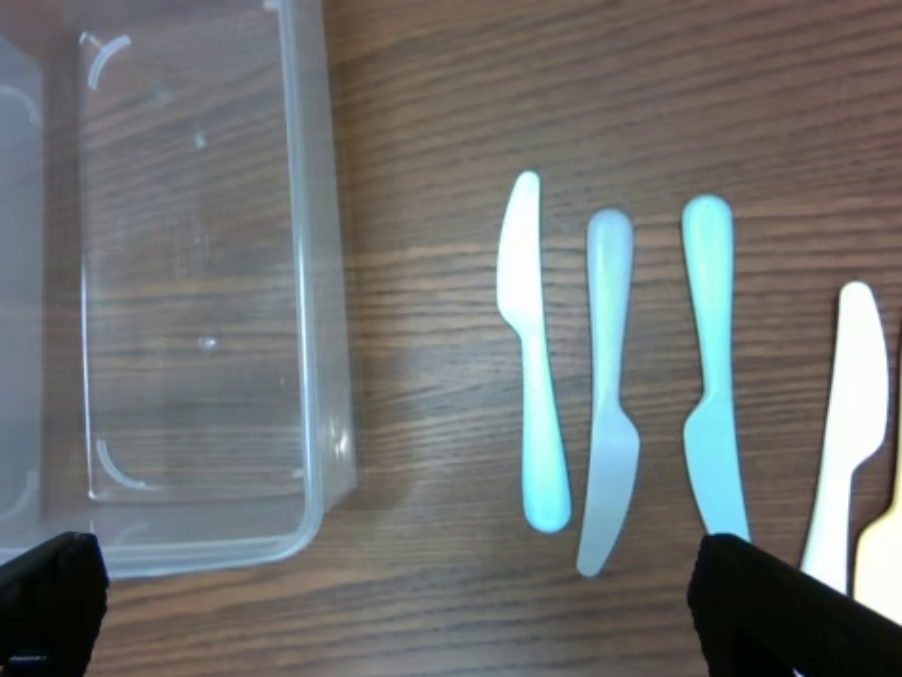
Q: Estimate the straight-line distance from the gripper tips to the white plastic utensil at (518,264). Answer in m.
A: 0.240 metres.
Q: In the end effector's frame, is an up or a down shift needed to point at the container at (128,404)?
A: Down.
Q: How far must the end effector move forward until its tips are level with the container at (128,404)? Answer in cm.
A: 23.6 centimetres.
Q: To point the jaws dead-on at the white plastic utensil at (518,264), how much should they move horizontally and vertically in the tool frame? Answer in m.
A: Right by 0.064 metres, down by 0.024 metres.
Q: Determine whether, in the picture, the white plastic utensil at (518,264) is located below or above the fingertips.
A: Above.
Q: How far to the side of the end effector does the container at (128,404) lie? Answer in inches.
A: Left by 5.9 inches.
